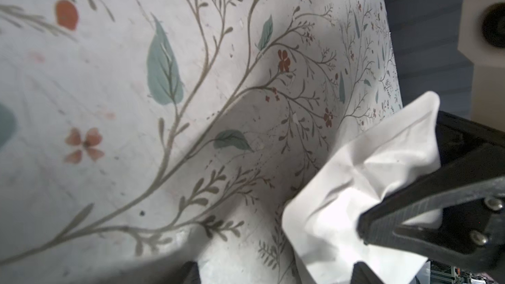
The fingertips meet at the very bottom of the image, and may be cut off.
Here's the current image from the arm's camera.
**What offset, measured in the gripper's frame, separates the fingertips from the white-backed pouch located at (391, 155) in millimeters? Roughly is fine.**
Right by 54mm, then up by 36mm, then forward by 29mm

